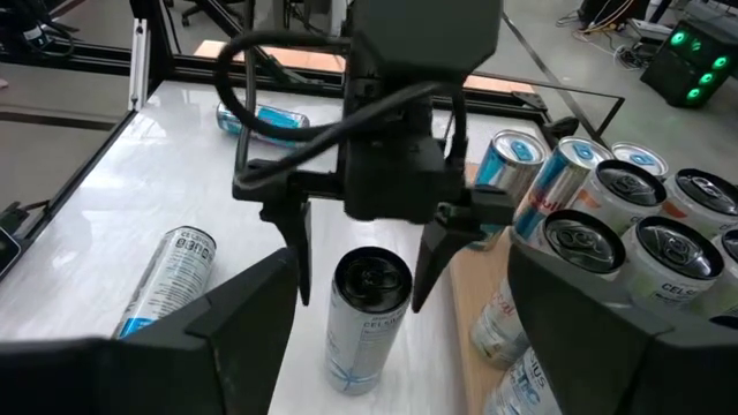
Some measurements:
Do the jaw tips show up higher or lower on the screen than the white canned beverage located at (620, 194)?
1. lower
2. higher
1

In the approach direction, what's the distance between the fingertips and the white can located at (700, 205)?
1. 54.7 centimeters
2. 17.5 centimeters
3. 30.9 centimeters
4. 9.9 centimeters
2

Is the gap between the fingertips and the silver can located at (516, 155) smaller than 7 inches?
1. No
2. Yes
1

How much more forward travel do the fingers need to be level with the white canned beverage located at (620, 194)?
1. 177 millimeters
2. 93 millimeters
1

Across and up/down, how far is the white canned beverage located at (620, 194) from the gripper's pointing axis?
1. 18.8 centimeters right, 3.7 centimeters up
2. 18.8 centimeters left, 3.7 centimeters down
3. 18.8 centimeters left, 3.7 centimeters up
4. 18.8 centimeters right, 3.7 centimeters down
4

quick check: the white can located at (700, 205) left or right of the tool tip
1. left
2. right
2

